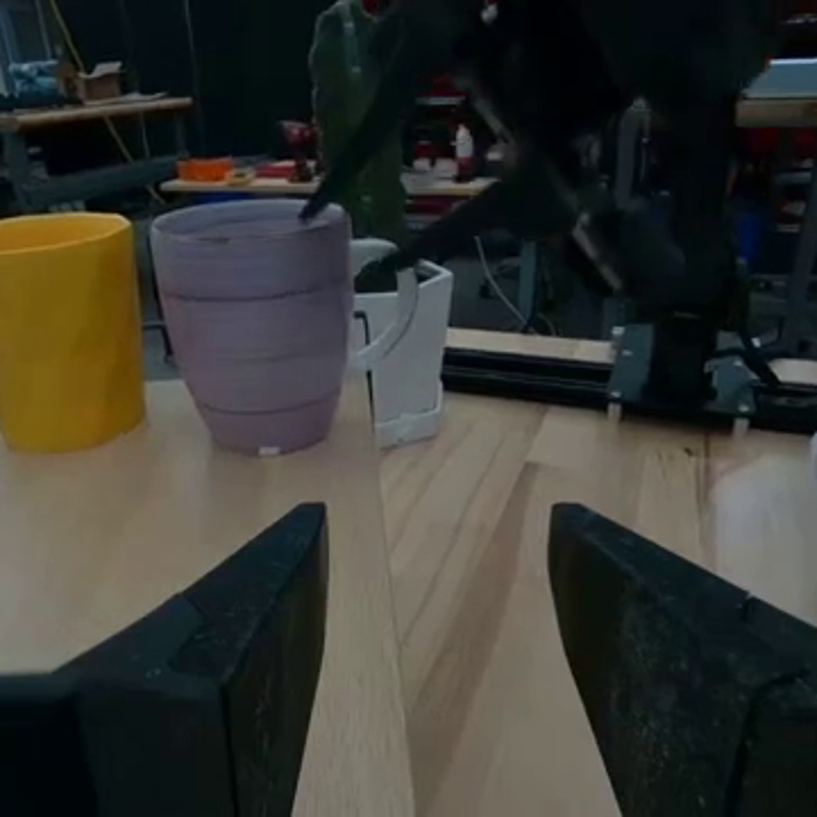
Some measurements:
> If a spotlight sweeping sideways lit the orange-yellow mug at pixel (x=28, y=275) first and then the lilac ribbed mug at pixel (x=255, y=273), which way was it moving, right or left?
right
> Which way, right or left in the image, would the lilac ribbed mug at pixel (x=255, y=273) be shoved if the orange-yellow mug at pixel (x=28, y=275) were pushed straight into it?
right
